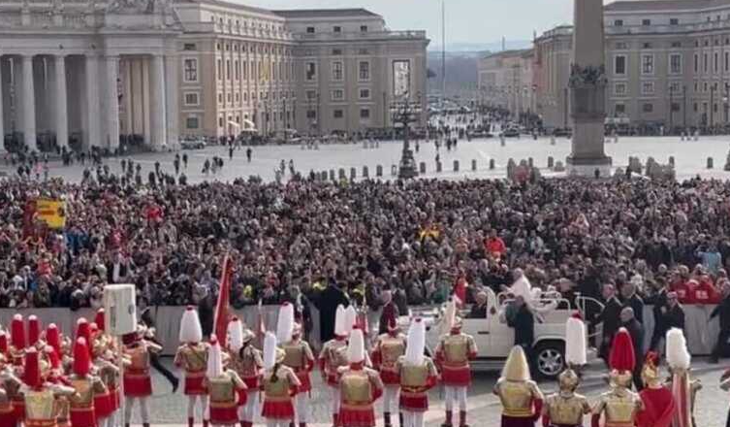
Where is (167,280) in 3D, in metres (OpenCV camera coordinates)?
(-3.21, 1.09, 21.81)

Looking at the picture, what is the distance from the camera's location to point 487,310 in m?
18.3

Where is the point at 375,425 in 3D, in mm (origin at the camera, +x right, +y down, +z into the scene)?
(118, 2351, 14877)

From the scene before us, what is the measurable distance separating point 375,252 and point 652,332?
6.07m

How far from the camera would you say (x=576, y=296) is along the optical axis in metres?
19.9

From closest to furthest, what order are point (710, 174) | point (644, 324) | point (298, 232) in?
1. point (644, 324)
2. point (298, 232)
3. point (710, 174)

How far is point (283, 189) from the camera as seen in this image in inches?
1437

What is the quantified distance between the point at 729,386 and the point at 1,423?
270 inches

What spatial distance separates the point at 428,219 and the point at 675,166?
35.7 meters

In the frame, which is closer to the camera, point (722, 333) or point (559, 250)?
point (722, 333)

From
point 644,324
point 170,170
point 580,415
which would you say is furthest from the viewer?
point 170,170

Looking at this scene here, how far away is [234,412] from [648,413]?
4.14 meters

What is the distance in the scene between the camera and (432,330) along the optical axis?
60.2 ft

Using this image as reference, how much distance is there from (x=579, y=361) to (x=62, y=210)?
54.7ft

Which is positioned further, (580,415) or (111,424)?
(111,424)

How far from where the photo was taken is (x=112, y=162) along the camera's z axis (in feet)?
245

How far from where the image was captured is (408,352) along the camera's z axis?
45.4 ft

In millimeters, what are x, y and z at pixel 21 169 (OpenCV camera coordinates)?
(-15144, -1945, 59436)

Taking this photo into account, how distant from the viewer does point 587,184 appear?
37683mm

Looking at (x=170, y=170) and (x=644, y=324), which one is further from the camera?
(x=170, y=170)

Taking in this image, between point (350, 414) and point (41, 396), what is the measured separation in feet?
9.60

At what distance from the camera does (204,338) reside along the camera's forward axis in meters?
19.2

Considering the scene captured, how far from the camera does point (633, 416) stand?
11.5 meters
